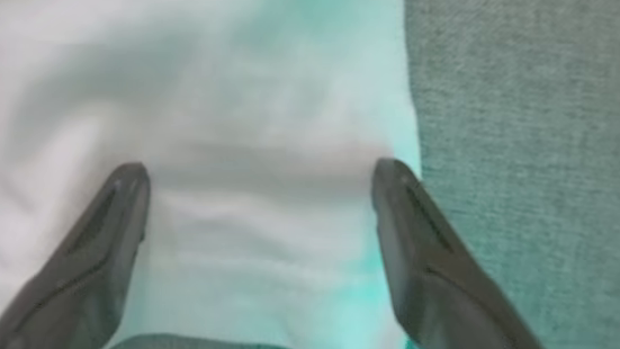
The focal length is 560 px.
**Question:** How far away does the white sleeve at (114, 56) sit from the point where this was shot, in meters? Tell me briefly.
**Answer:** The white sleeve at (114, 56) sits 0.089 m from the camera.

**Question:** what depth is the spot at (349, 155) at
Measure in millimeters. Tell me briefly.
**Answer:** In this image, the depth of the spot at (349, 155) is roughly 101 mm.

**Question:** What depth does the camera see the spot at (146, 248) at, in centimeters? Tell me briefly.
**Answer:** The z-distance from the camera to the spot at (146, 248) is 10.1 cm.

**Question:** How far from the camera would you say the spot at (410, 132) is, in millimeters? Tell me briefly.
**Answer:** Measured from the camera, the spot at (410, 132) is 104 mm away.

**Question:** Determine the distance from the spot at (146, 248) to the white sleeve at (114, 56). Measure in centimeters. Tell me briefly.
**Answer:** The spot at (146, 248) and the white sleeve at (114, 56) are 3.6 cm apart.

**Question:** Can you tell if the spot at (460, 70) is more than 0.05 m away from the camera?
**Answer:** Yes.

